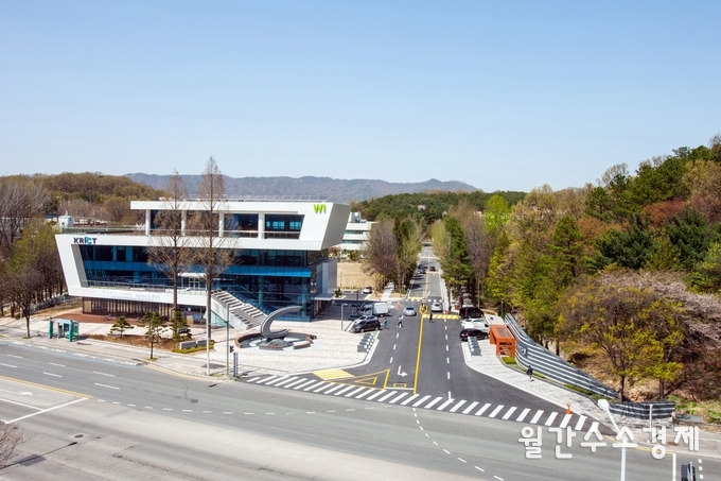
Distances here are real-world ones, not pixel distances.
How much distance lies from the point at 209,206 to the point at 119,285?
1587cm

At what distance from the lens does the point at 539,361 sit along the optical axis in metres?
42.9

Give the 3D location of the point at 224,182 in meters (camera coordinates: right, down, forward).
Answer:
(-13.83, -5.92, 57.97)

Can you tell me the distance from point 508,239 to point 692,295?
42.2m

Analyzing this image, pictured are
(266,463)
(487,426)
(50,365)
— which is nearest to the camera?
(266,463)

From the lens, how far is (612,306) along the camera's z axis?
33.8 m

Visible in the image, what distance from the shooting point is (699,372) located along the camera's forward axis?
37312mm

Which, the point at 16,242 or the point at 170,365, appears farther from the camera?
the point at 16,242

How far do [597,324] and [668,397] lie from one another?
771 cm

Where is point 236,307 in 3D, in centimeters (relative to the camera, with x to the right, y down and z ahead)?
(-1364, 737, 6303)

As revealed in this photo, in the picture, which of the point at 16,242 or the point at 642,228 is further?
the point at 16,242

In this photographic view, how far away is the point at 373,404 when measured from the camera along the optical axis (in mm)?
35625

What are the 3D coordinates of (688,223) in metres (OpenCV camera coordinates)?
(27.41, -1.42, 47.69)

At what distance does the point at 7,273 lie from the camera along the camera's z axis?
65.8 m

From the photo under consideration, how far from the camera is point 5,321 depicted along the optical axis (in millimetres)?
68188

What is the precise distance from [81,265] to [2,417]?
39709 mm

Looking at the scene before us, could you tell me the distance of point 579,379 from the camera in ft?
124

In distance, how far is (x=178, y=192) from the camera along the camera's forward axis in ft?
197

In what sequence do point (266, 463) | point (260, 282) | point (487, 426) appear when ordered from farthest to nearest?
point (260, 282) > point (487, 426) > point (266, 463)

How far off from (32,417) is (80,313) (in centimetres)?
4064

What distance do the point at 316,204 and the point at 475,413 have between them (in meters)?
34.5

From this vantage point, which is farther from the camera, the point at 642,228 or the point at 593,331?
the point at 642,228

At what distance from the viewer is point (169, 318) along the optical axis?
210 ft
